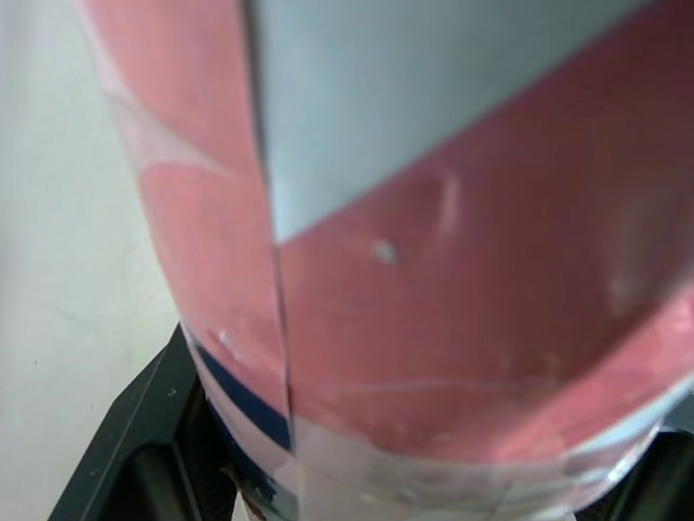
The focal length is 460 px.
* **the spot at [277, 111] distance from lens (cm):** 5
* **est. distance the spot at [277, 111] to the spot at [471, 122] (cm):** 2
* **measured depth of the spot at [215, 131] (cm):** 5
* **camera range to the spot at [411, 172] (cm):** 5
* **depth order the spot at [598, 130] vs the spot at [203, 472] - farther:** spot at [203, 472]
* **dist the spot at [203, 472] to the spot at [215, 131] (cm):** 5
